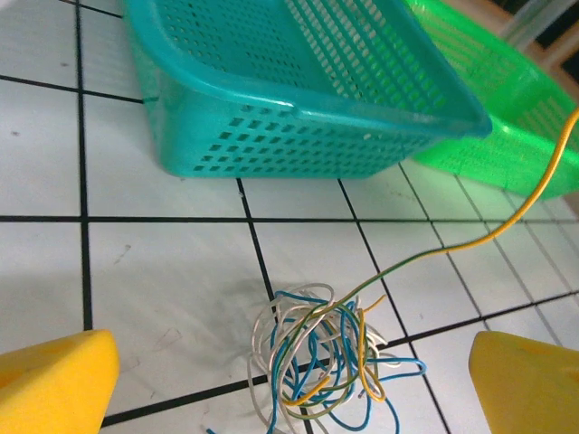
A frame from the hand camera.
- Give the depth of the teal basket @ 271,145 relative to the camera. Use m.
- Approximately 0.213 meters.
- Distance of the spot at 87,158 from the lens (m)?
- Approximately 0.211 meters.
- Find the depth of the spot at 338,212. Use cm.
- Approximately 29.4 centimeters.
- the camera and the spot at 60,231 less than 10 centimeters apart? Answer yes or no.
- No.
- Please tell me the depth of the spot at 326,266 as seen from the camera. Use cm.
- Approximately 25.6 centimeters.
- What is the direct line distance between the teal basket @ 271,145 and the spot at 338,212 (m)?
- Approximately 0.103 meters.
